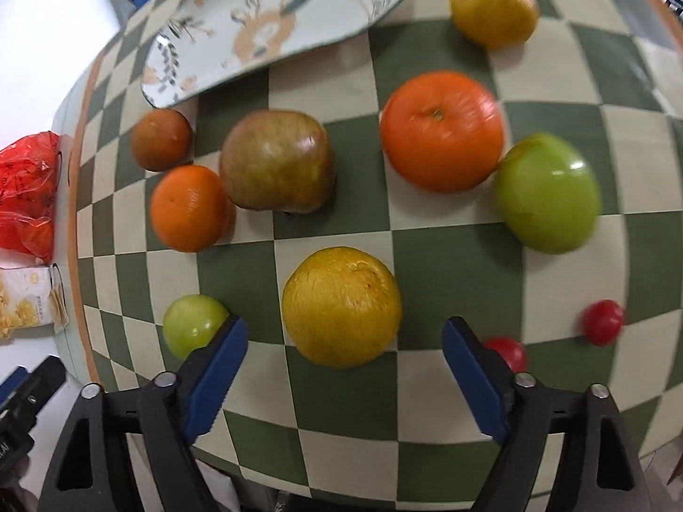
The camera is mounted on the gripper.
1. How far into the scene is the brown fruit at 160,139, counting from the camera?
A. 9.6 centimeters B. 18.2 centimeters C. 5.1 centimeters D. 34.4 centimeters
B
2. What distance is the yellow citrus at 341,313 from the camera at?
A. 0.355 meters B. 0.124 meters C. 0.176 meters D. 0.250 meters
B
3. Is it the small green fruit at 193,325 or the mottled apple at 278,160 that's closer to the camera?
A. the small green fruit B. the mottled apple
B
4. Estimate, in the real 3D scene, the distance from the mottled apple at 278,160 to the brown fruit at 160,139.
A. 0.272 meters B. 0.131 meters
B
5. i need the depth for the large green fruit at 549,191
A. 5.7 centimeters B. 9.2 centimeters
B
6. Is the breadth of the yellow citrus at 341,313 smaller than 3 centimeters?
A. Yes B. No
B
